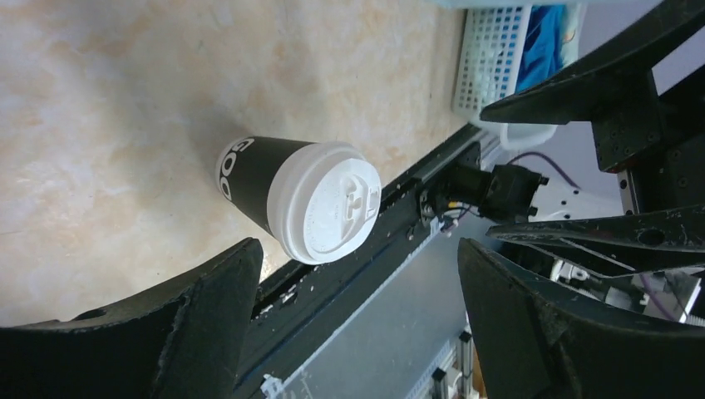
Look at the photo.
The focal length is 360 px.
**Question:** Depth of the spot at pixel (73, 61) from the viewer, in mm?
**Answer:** 217 millimetres

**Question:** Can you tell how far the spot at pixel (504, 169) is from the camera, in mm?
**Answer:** 535 millimetres

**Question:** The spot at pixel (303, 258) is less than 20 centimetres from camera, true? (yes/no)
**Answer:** no

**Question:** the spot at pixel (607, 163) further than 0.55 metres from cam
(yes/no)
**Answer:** no

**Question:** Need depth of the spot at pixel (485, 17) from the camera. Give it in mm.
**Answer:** 489 millimetres

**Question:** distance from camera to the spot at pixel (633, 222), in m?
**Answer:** 0.169 metres

